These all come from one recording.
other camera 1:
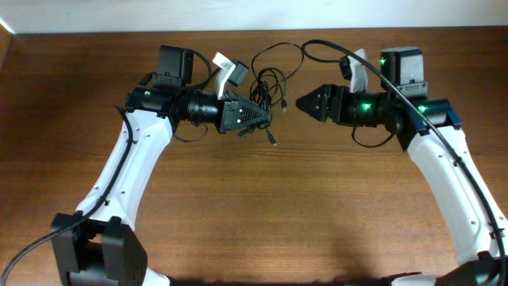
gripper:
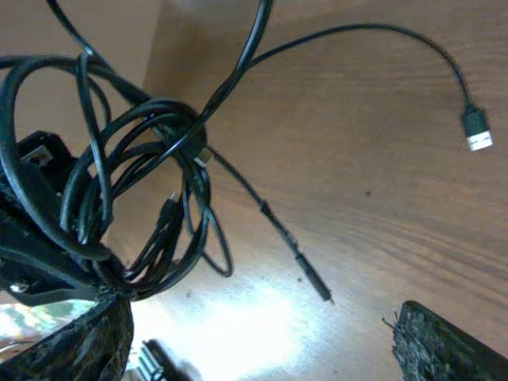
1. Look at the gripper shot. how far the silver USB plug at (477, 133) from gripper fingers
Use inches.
10.9 inches
